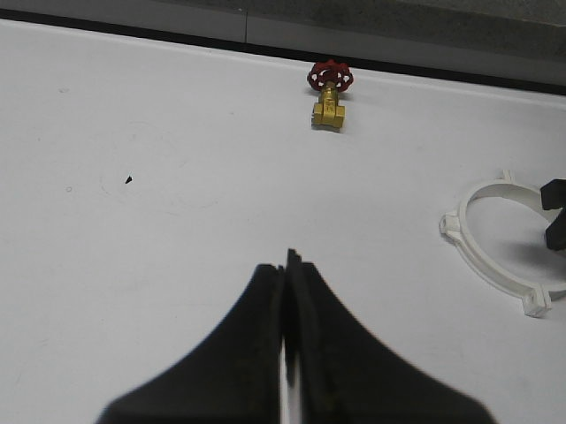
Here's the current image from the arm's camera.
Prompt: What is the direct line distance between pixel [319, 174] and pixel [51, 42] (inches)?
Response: 14.3

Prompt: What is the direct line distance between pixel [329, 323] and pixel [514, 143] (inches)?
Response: 19.3

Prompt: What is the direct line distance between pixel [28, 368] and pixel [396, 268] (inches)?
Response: 11.4

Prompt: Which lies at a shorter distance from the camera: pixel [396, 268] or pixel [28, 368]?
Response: pixel [28, 368]

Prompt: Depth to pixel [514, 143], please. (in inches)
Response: 19.6

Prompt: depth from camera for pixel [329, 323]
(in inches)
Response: 3.4

